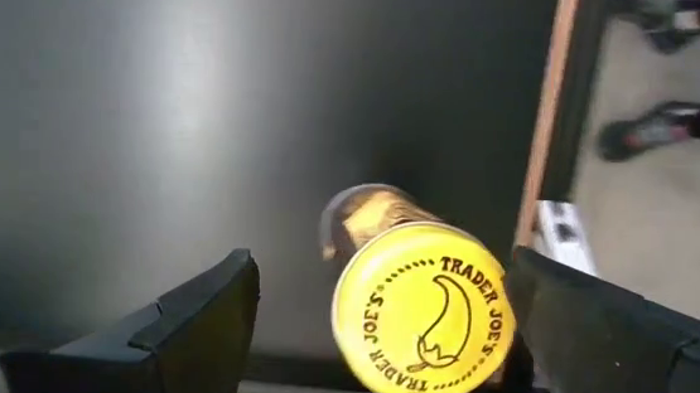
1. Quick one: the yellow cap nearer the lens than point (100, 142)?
yes
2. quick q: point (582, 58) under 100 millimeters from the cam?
no
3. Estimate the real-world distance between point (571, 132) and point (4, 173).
They're about 291 millimeters apart.
